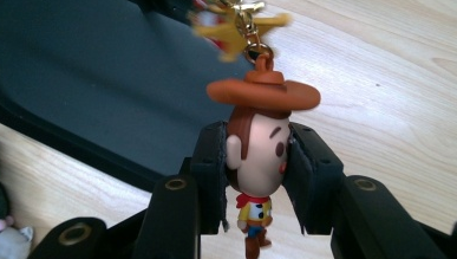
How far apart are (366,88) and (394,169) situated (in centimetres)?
7.4

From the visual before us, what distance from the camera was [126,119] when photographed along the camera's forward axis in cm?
23.5

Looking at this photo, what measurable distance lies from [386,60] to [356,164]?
0.308 feet

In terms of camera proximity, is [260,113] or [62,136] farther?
[62,136]

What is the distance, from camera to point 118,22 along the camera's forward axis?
23.9 cm

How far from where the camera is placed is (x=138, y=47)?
23.6 cm

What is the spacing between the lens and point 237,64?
8.99 inches

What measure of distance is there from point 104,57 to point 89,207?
139mm

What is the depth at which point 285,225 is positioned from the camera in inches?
8.73

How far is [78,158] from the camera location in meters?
0.24

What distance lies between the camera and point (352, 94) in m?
0.22

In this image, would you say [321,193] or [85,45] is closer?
[321,193]

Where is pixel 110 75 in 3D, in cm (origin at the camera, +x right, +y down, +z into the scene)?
(-10.8, -5.0, 23.7)

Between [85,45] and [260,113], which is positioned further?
[85,45]

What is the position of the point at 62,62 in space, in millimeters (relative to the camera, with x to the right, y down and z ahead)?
(-154, -62, 242)

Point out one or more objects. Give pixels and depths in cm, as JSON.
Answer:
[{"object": "light wooden table", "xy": [411, 81], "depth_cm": 21.9}]

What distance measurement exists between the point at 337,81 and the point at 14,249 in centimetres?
30.8

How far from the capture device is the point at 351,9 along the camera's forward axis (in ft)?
0.74
